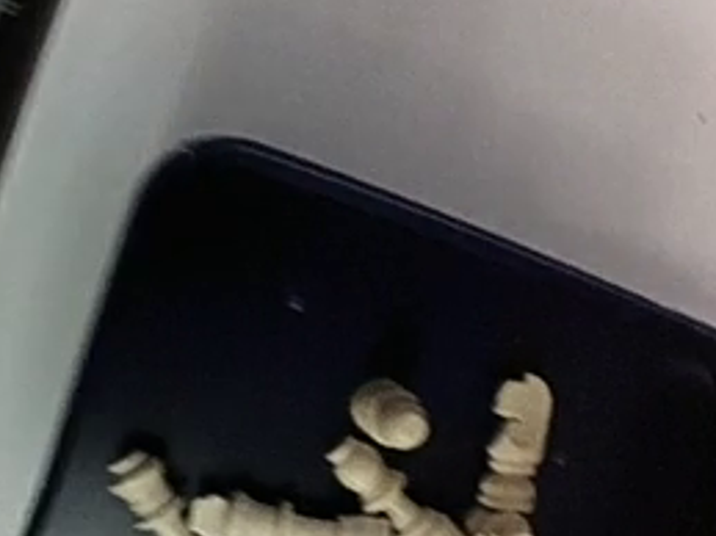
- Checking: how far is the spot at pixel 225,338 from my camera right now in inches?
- Approx. 10.3 inches.
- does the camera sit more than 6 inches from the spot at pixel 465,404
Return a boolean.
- True
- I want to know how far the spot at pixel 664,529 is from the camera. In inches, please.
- Approx. 11.0 inches.
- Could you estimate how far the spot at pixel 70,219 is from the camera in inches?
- Approx. 10.1 inches.
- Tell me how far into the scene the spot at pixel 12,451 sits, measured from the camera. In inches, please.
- Approx. 9.9 inches.
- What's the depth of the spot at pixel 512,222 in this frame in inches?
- Approx. 10.9 inches.
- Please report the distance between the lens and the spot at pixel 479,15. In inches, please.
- Approx. 10.9 inches.
